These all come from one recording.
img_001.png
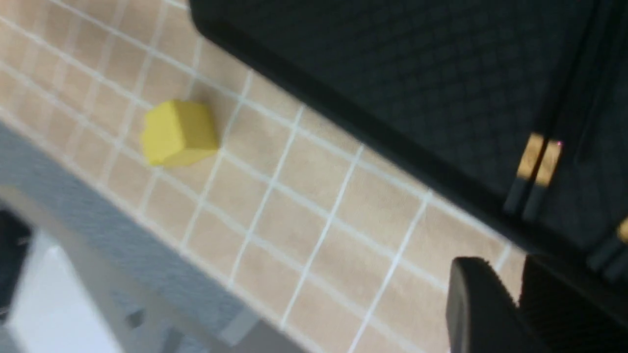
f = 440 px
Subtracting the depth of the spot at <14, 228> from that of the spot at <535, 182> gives -17.4 centimetres.
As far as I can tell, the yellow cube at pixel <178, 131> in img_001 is 29.9 centimetres from the camera.
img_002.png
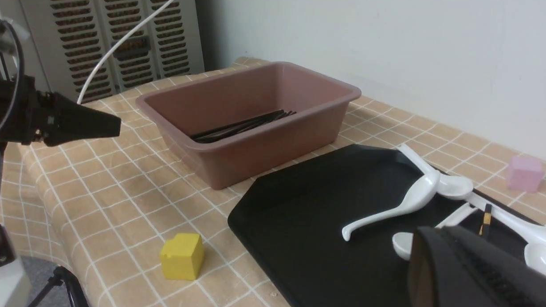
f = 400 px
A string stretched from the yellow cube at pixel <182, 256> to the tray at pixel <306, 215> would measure 17.0 centimetres.
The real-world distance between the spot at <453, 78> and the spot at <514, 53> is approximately 10.4 centimetres.
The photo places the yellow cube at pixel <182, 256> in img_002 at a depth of 42.8 centimetres.
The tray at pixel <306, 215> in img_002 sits 52.2 centimetres from the camera.
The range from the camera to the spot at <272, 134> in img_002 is 57.2 centimetres.
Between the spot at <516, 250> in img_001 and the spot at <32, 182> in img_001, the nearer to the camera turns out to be the spot at <516, 250> in img_001.
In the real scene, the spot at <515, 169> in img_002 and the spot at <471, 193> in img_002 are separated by 8.3 centimetres, point to point.
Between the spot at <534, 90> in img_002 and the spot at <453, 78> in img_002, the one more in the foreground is the spot at <534, 90> in img_002.
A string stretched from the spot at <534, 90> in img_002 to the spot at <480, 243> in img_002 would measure 61.0 centimetres.
